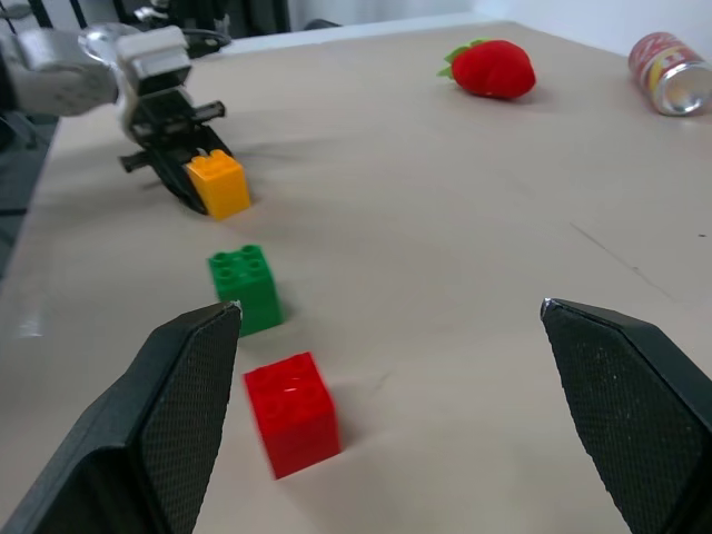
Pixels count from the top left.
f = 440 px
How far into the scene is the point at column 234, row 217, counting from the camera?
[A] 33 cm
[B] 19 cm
[A]
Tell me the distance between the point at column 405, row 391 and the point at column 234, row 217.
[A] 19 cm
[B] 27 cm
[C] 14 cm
[A]
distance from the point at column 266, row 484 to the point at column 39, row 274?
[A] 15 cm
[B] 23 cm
[B]
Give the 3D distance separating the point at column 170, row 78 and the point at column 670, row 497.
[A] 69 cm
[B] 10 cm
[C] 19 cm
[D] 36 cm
[D]
